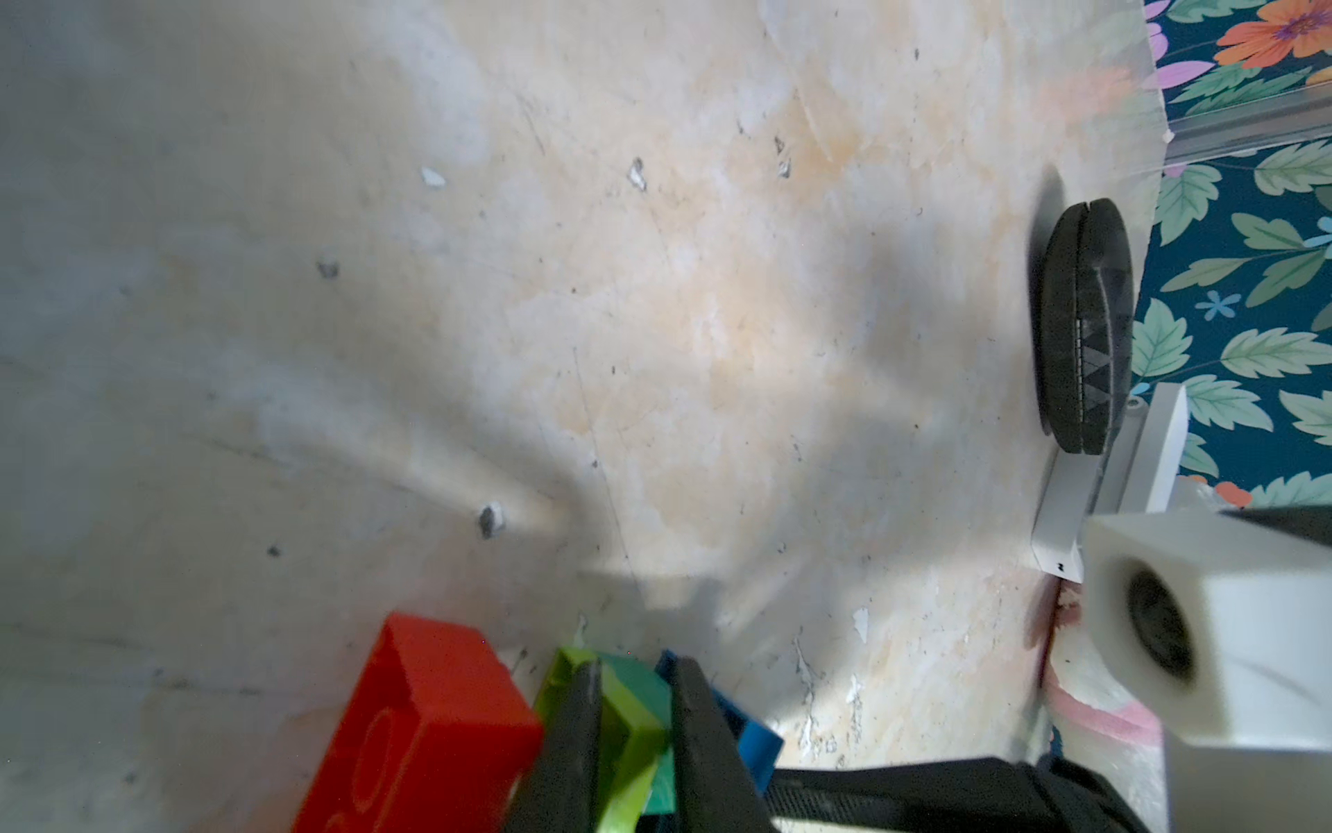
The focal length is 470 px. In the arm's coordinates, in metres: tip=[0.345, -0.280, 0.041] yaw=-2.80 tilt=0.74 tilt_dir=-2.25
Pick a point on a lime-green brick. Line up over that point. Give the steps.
Lime-green brick: at (626, 749)
Spot straight below the gripper: (583, 628)
Error right in the image ~ -0.018 m (as if seen from straight overhead; perspective puts the point's pixel right of the landing spot)
Error up in the image ~ 0.007 m (as if seen from straight overhead; perspective puts the point's pixel below the landing spot)
Image right, in the arm's axes = (cos(yaw), sin(yaw)) = (cos(-2.80), sin(-2.80)) = (-0.942, -0.335)
Image up, in the arm's axes = (-sin(yaw), cos(yaw)) = (0.335, -0.942)
Move = error right * image right + error up * image up = -0.018 * (-0.942, -0.335) + 0.007 * (0.335, -0.942) = (0.019, -0.001) m
Goal = tip + move = (0.345, -0.280) + (0.019, -0.001) = (0.364, -0.281) m
Distance to move = sqrt(0.019**2 + (-0.001)**2) = 0.019 m
Lined up already (within 0.02 m)? 0.019 < 0.02, so yes
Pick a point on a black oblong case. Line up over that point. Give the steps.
Black oblong case: at (1082, 332)
Spot straight below the gripper: (583, 628)
Error right in the image ~ 0.310 m
Error up in the image ~ 0.077 m
Image right, in the arm's axes = (cos(yaw), sin(yaw)) = (cos(-2.80), sin(-2.80)) = (-0.942, -0.335)
Image up, in the arm's axes = (-sin(yaw), cos(yaw)) = (0.335, -0.942)
Move = error right * image right + error up * image up = 0.310 * (-0.942, -0.335) + 0.077 * (0.335, -0.942) = (-0.266, -0.176) m
Goal = tip + move = (0.345, -0.280) + (-0.266, -0.176) = (0.079, -0.456) m
Distance to move = sqrt((-0.266)**2 + (-0.176)**2) = 0.319 m
Lined up already (within 0.02 m)? 0.319 >= 0.02, so no
